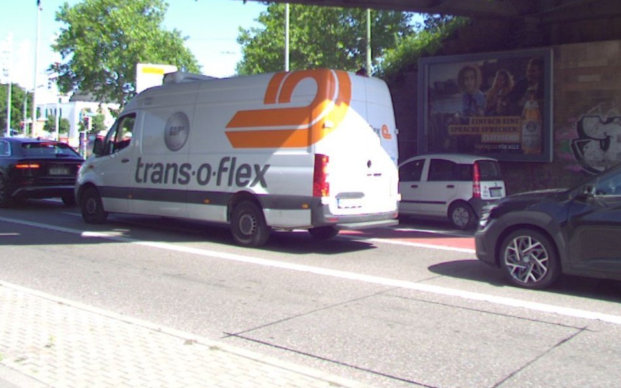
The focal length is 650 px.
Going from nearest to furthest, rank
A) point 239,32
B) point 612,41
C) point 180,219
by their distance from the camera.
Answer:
point 180,219
point 612,41
point 239,32

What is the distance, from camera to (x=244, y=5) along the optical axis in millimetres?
16069

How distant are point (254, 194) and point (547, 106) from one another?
358 inches

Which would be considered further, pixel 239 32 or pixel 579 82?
pixel 239 32

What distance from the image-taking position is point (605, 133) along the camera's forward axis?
15.2m

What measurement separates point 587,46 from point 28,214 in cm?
1359

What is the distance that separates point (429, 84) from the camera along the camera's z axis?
18.0 metres

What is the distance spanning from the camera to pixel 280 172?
933 centimetres

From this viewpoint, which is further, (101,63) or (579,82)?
(101,63)

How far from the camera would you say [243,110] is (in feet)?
32.6

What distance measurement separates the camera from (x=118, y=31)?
4593 cm

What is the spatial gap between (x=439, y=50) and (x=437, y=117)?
1.95 meters

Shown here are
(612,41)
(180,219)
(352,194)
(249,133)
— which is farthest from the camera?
(612,41)

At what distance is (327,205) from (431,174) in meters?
5.25

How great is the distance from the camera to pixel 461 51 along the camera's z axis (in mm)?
17746

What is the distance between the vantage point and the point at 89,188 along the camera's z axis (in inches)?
515

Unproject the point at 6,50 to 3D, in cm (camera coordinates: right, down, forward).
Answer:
(-2925, -1355, 6314)

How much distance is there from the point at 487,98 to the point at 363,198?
882cm

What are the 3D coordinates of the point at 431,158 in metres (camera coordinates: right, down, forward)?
(2.58, -0.73, 13.65)

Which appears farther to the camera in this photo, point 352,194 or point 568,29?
point 568,29

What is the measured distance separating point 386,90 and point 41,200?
9.83 metres

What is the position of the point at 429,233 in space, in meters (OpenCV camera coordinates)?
(2.33, 0.73, 12.65)

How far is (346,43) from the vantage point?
121 feet
